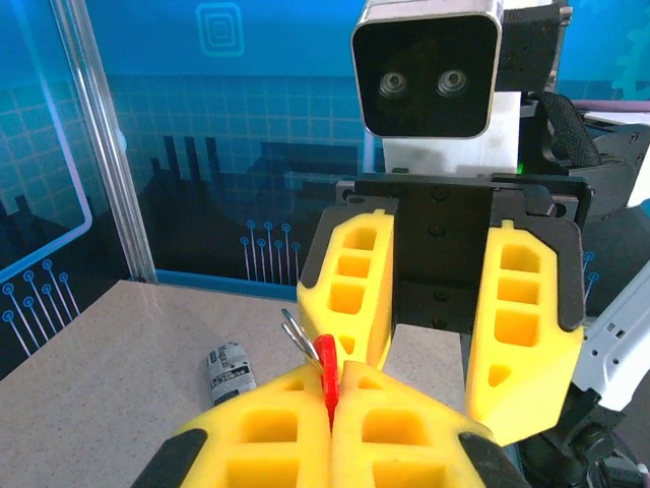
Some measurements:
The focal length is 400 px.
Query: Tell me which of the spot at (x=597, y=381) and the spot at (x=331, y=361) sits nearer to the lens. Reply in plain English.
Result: The spot at (x=331, y=361) sits closer.
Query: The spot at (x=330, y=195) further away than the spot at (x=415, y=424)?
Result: yes
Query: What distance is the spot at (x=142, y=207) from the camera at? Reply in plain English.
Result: It's roughly 0.829 m from the lens.
